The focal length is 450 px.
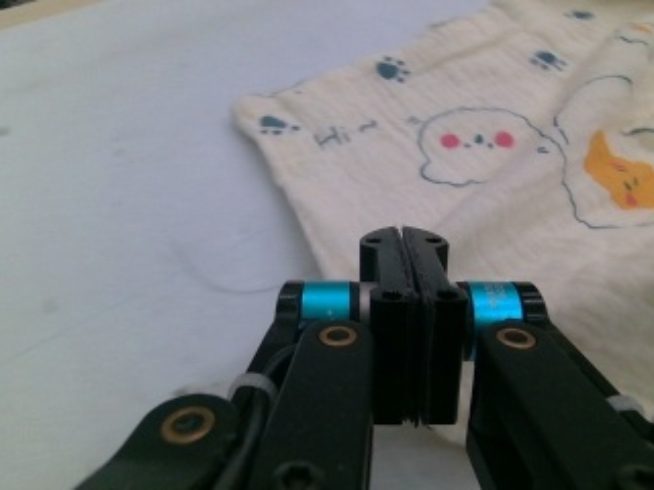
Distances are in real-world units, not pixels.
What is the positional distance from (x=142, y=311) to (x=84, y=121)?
0.108 metres

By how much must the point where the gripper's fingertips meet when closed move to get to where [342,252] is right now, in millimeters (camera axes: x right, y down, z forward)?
(-12, -5, 31)

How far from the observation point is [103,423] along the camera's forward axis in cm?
12.7

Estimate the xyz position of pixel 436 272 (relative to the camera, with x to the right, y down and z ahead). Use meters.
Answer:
(0.021, 0.005, 0.084)

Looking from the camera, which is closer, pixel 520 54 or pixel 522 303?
pixel 522 303

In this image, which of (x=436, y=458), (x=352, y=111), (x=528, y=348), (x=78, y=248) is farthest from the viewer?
(x=352, y=111)

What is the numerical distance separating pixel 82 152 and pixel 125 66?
6.1 centimetres

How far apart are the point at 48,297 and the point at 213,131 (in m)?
0.090

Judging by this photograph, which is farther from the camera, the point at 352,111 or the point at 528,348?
the point at 352,111

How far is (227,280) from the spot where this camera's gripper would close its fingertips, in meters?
0.063

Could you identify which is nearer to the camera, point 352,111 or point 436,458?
point 436,458

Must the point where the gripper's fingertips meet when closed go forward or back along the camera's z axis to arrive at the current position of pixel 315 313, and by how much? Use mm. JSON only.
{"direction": "back", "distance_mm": 27}

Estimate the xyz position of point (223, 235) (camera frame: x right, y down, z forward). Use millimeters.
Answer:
(-37, -3, 161)

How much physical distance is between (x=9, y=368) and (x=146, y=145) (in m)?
0.098

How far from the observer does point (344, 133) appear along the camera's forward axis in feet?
0.615

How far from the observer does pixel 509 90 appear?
0.193 m

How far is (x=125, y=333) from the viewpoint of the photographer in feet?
0.467

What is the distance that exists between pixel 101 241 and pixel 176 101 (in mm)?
80

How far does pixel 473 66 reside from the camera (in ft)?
0.681

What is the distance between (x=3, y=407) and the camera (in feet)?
0.433

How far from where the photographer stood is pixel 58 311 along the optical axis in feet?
0.490

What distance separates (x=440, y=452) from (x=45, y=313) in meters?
0.130

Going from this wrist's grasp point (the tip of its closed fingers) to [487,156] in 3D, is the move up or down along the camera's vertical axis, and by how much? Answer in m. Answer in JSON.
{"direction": "up", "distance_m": 0.043}

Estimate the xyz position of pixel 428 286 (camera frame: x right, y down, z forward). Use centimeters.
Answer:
(1.9, 0.8, 8.1)

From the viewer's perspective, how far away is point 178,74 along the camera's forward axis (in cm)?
22.1

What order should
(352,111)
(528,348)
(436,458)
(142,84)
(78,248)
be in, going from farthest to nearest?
(142,84), (352,111), (78,248), (436,458), (528,348)

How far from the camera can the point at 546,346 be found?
6.7cm
